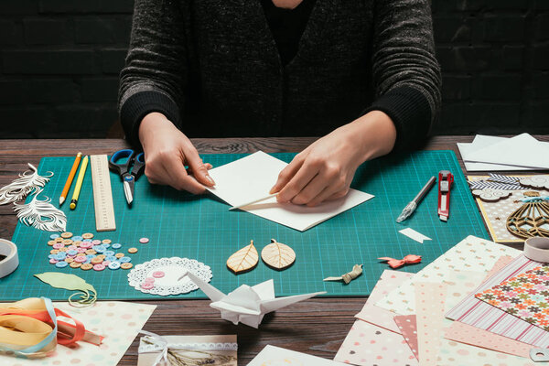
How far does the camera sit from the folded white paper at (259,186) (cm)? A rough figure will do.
About 127cm.
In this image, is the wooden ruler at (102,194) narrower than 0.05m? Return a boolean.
True
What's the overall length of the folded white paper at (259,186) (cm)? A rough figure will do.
Around 23cm, longest side.
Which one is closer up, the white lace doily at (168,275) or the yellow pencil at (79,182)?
The white lace doily is closest.
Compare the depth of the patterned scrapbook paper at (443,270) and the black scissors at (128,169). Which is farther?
The farther one is the black scissors.
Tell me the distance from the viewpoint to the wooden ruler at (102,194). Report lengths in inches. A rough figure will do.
Its depth is about 49in.
